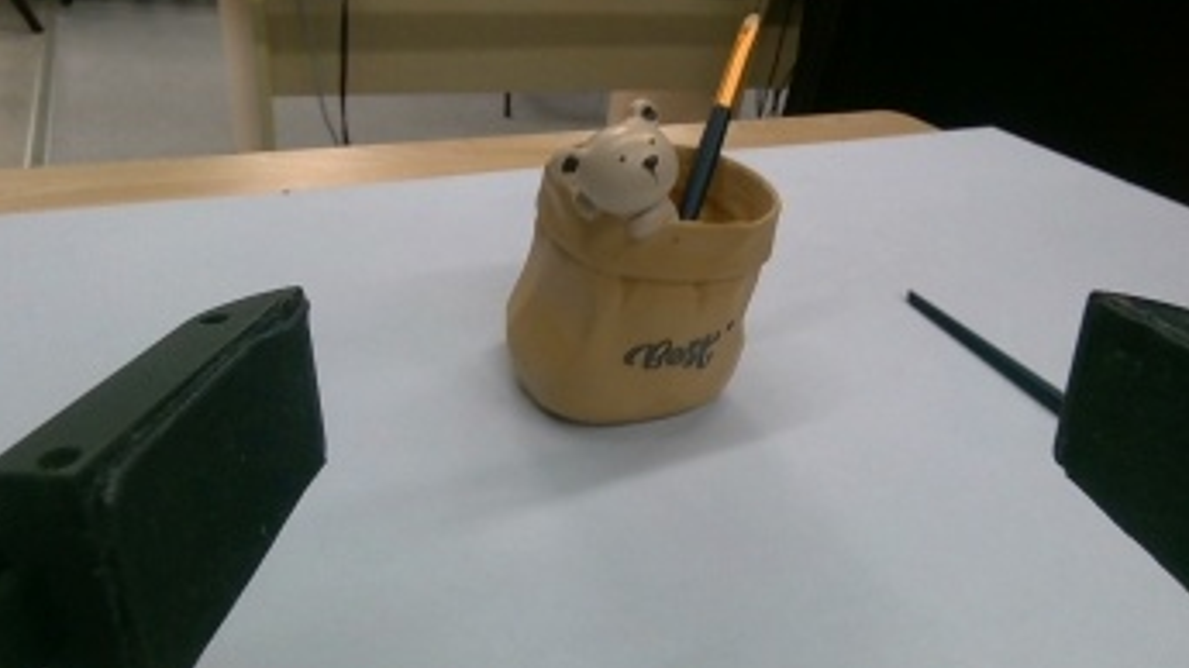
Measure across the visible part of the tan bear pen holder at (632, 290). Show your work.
Physical size ≈ 7.2 cm
Edges: (528, 256), (741, 314)
Apparent size = sqrt((741 - 528)^2 + (314 - 256)^2) = 221 px
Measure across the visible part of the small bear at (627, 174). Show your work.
Physical size ≈ 3.2 cm
Edges: (598, 130), (661, 225)
Apparent size = sqrt((661 - 598)^2 + (225 - 130)^2) = 114 px
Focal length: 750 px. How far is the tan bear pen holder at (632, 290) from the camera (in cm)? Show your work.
Distance = focal length * physical size / apparent size = 750 * 7.2 / 221 = 24.4 cm
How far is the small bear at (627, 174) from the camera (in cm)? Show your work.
Distance = focal length * physical size / apparent size = 750 * 3.2 / 114 = 21.1 cm
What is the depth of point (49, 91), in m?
2.213
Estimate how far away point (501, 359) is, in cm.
27.7
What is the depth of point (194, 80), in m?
2.438
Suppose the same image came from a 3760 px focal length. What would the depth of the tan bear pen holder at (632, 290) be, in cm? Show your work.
Distance = focal length * physical size / apparent size = 3760 * 7.2 / 221 = 122.5 cm
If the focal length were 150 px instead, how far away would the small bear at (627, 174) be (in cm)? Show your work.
Distance = focal length * physical size / apparent size = 150 * 3.2 / 114 = 4.2 cm
